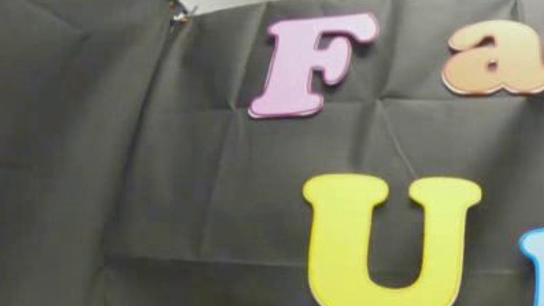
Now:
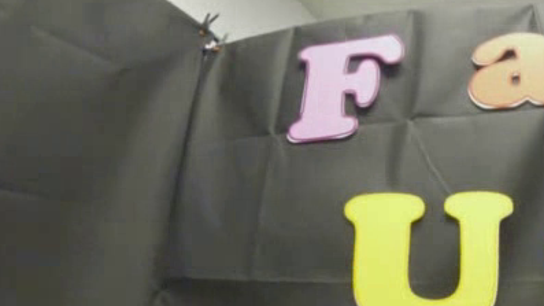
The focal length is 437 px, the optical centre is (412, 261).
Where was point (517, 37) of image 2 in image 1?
[497, 25]
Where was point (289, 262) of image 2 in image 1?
[241, 243]
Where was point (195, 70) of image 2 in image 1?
[160, 40]
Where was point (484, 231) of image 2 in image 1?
[450, 219]
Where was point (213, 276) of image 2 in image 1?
[160, 256]
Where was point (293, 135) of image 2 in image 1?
[255, 110]
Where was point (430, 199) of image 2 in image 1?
[395, 183]
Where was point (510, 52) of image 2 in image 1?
[489, 39]
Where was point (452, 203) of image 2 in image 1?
[418, 188]
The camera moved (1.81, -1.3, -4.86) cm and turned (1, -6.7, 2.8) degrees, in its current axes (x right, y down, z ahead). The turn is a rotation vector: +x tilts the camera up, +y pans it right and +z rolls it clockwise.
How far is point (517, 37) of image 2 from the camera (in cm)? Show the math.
Same point in image 1: (497, 25)
Lens distortion: too large to triangulate
Depth ≈ 95.2 cm
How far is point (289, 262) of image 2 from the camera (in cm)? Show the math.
Same point in image 1: (241, 243)
Lens distortion: too large to triangulate
Depth ≈ 96.9 cm
